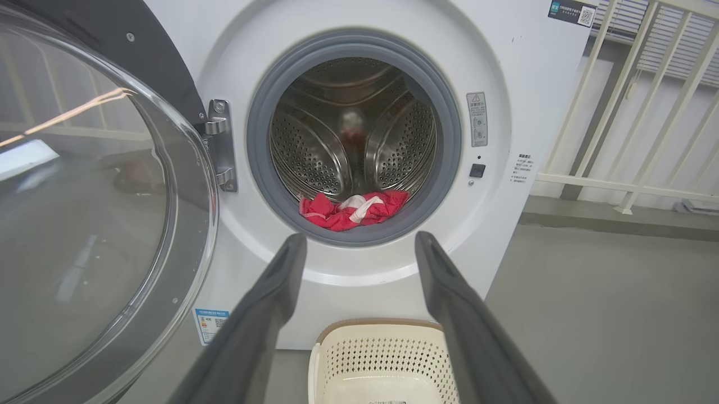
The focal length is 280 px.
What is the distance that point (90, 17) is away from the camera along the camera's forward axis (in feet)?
0.668

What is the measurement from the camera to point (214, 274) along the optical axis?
49.9cm

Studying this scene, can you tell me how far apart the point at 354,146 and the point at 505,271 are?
73.4 centimetres

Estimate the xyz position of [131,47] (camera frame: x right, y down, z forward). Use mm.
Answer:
(-214, -159, 241)

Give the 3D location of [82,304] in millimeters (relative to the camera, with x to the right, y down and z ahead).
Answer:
(-268, 85, 247)

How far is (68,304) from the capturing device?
0.774 feet

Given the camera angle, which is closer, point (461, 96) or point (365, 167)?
point (461, 96)

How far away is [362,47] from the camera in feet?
1.195

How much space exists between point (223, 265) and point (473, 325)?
512 mm

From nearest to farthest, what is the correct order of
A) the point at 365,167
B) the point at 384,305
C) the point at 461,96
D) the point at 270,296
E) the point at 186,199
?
the point at 270,296 < the point at 186,199 < the point at 461,96 < the point at 384,305 < the point at 365,167

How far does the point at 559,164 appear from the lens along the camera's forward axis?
60.48 inches

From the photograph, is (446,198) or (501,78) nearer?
(501,78)

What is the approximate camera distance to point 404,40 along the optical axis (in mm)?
363

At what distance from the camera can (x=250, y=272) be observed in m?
0.503

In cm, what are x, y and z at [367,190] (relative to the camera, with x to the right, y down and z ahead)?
(2.0, -7.9, 83.9)

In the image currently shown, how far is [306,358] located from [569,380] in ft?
2.096

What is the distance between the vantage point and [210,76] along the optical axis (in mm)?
368

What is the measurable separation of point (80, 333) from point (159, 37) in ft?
1.004

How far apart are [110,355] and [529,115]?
59.4 centimetres

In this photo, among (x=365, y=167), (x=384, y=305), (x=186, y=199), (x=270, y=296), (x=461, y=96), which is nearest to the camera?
(x=270, y=296)

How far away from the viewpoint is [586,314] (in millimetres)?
858

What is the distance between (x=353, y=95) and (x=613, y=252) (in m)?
1.414

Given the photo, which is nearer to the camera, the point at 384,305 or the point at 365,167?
the point at 384,305
